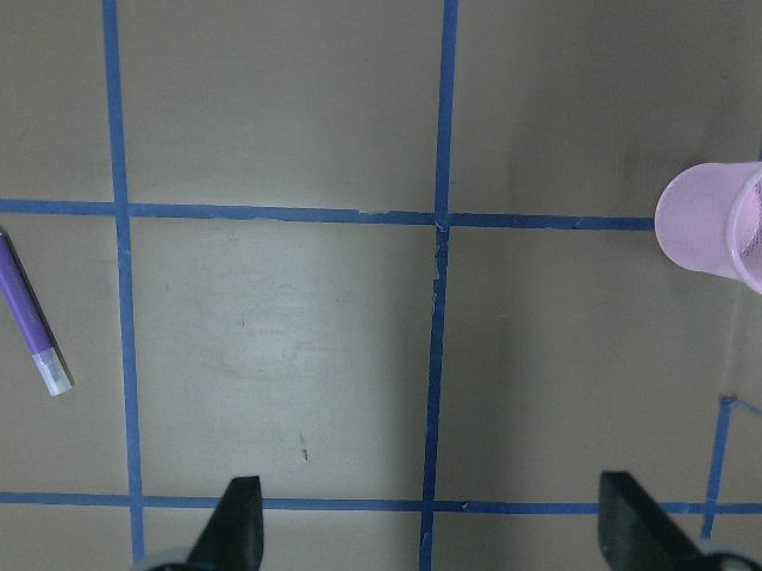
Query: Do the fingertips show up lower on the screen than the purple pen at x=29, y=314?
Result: Yes.
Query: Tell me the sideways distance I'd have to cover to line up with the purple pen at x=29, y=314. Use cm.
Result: Estimate: 28.4 centimeters left.
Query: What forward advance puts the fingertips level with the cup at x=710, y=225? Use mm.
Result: Approximately 199 millimeters.
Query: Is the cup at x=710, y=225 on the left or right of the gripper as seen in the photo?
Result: Easy: right.
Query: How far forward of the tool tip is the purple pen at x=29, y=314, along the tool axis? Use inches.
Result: 10.2 inches or so.
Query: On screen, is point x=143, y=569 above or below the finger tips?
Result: Point x=143, y=569 appears below the finger tips in the 2D image.
